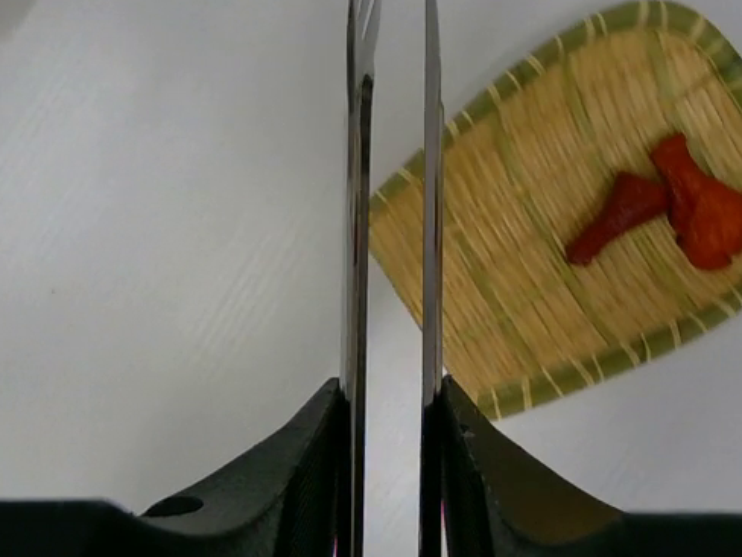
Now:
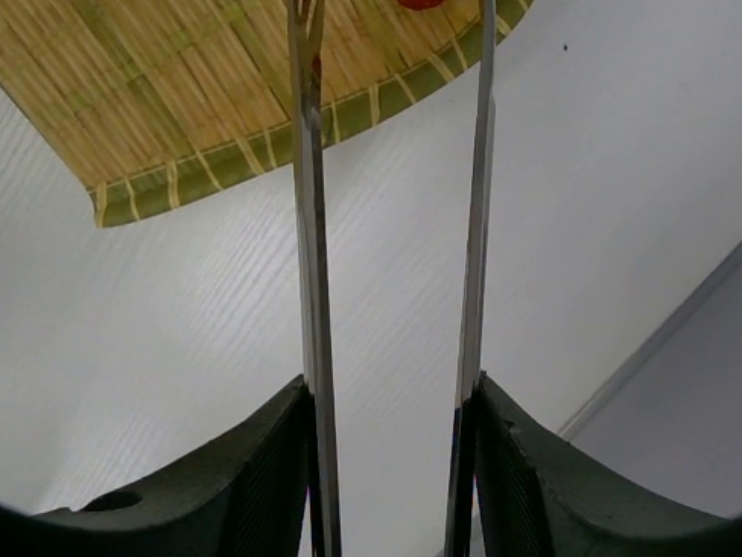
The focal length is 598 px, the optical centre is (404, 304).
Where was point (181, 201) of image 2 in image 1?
[533, 404]
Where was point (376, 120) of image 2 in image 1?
[678, 344]
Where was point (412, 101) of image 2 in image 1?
[705, 330]
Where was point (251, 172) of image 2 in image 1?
[585, 384]
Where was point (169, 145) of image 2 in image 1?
[524, 364]
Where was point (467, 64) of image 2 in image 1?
out of view
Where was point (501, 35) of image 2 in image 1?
out of view
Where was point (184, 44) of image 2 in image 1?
[535, 296]
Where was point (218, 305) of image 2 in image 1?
hidden
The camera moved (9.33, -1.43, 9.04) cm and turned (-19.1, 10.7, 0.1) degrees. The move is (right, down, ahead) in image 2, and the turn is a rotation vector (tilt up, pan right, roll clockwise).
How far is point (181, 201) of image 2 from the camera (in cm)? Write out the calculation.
Match in image 1: (533, 404)
Lens distortion: small
Without the rotation = (533, 404) rotated by (19.1, -10.7, -0.1) degrees = (418, 202)
Parallax in x = 418 - 181 = 237 px
Pixels from centre = 418 - 404 = 14 px
Depth = (focal length * move right - pixels from centre * move ahead) / parallax = (598 * 9.33 - 14 * 9.04) / 237 = (5579.34 - 126.56) / 237 = 5452.78 / 237 = 23.0 cm
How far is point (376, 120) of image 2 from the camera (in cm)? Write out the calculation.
Match in image 1: (678, 344)
Lens distortion: small
Without the rotation = (678, 344) rotated by (19.1, -10.7, -0.1) degrees = (558, 144)
Parallax in x = 558 - 376 = 182 px
Pixels from centre = 558 - 404 = 154 px
Depth = (focal length * move right - pixels from centre * move ahead) / parallax = (598 * 9.33 - 154 * 9.04) / 182 = (5579.34 - 1392.16) / 182 = 4187.18 / 182 = 23.0 cm
